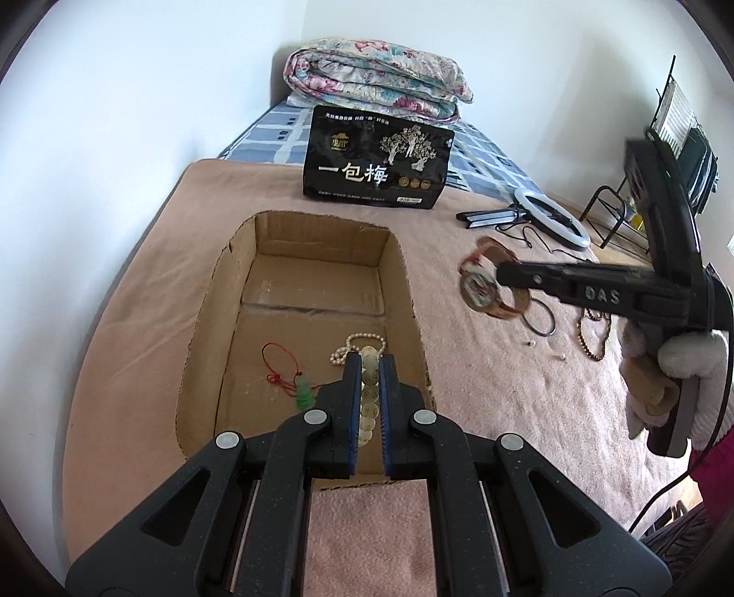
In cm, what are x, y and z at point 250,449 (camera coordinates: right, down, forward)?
(-3.2, 4.4, 6.4)

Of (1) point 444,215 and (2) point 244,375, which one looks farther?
(1) point 444,215

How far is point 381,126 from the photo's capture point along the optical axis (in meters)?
0.381

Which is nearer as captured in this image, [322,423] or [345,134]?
[322,423]

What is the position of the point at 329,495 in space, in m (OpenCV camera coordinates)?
(-0.031, 0.165, 0.182)

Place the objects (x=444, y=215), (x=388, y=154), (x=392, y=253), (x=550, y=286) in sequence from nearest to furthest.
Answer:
(x=550, y=286) → (x=392, y=253) → (x=388, y=154) → (x=444, y=215)

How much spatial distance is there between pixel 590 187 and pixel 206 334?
2568 mm

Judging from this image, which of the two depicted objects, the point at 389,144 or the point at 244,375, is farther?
the point at 389,144

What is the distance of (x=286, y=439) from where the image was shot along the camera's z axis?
0.064 metres

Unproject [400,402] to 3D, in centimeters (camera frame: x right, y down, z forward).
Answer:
(1.0, 3.6, 8.5)

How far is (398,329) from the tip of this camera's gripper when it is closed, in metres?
0.137

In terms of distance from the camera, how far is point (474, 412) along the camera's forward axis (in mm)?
254

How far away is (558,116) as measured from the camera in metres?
1.287

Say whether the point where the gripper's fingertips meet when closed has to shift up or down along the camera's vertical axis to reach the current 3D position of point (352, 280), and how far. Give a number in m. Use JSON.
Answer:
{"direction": "up", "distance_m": 0.046}

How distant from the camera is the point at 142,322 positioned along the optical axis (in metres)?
0.233

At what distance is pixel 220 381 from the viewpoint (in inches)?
8.45

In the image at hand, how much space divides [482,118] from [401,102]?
769 mm

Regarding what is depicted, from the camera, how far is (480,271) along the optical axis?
176 millimetres

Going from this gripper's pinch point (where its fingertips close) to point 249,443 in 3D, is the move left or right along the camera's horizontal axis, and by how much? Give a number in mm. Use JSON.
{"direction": "left", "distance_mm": 33}

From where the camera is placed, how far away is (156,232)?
31.9 cm

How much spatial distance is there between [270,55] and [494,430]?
114.4 cm

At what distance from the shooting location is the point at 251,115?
71.6cm

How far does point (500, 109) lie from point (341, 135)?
1519mm

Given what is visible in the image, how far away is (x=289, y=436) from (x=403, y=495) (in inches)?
7.51

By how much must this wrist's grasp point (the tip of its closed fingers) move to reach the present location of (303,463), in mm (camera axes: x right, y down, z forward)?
(-15, 6, -74)

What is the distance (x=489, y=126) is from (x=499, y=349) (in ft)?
5.380

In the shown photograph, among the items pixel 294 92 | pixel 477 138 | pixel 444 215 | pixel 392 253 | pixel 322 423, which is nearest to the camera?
pixel 322 423
